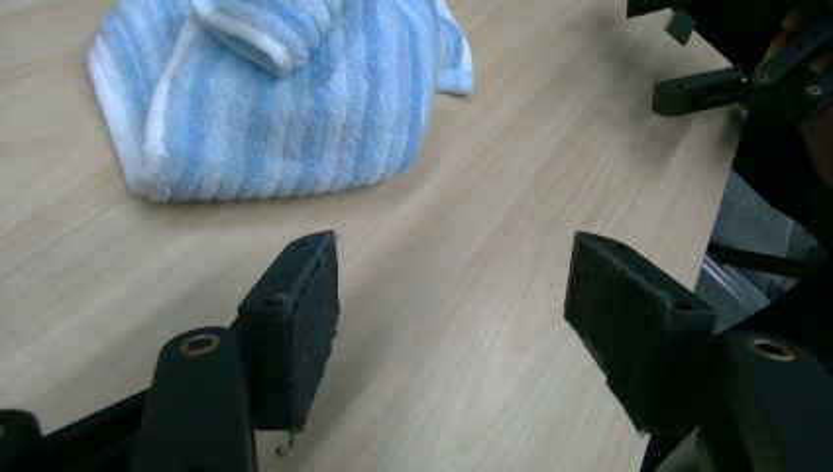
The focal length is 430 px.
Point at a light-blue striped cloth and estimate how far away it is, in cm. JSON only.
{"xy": [264, 93], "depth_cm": 13.7}
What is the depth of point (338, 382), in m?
0.14
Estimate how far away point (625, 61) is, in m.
0.30
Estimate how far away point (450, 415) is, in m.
0.15
